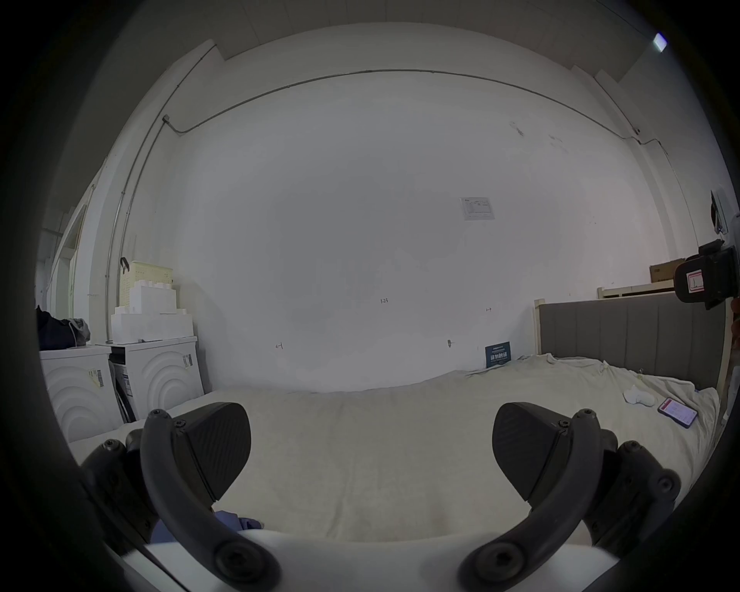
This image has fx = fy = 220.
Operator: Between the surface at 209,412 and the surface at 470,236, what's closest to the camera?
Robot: The surface at 209,412 is closer to the camera.
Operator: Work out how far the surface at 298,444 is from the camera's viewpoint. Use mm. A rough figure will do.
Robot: Maybe 553 mm.
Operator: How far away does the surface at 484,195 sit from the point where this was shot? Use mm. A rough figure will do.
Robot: Looks like 1216 mm.
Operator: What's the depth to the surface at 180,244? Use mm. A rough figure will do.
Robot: Maybe 1299 mm.
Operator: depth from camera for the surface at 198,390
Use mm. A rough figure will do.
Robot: It's roughly 1020 mm from the lens.
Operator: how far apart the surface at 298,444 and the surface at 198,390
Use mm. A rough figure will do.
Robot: Roughly 998 mm.
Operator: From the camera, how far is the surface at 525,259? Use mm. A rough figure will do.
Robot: Roughly 1170 mm from the viewpoint.
